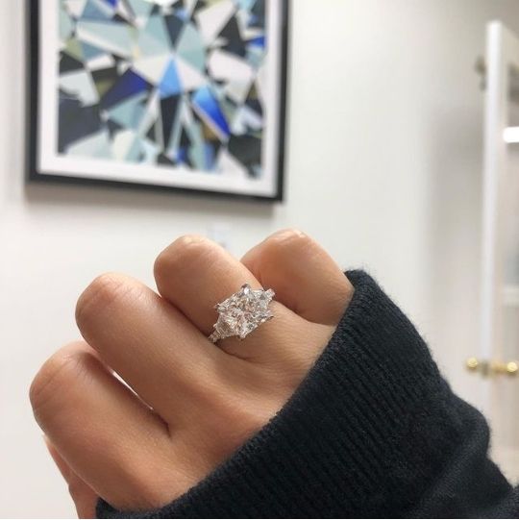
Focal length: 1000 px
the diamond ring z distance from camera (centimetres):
25.6
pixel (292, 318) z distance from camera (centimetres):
26.6
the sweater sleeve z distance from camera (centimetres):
25.3
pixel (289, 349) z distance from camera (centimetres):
26.1
